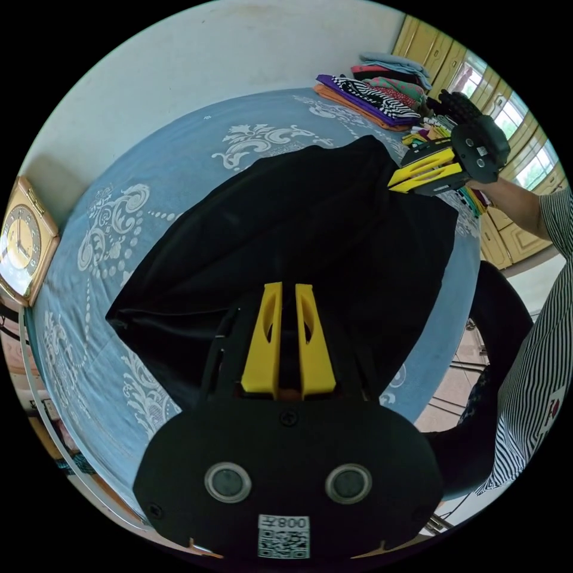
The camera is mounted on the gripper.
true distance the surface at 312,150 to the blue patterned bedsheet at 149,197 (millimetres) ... 451
